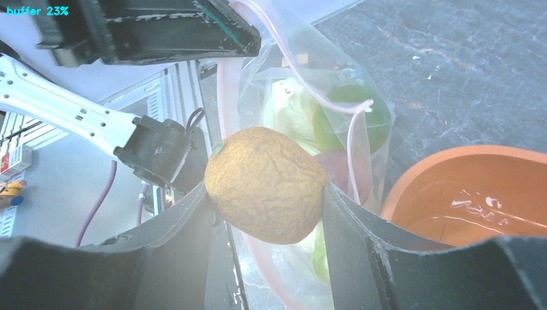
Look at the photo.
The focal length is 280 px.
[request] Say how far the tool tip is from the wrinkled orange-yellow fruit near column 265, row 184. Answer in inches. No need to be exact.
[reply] 1 inch
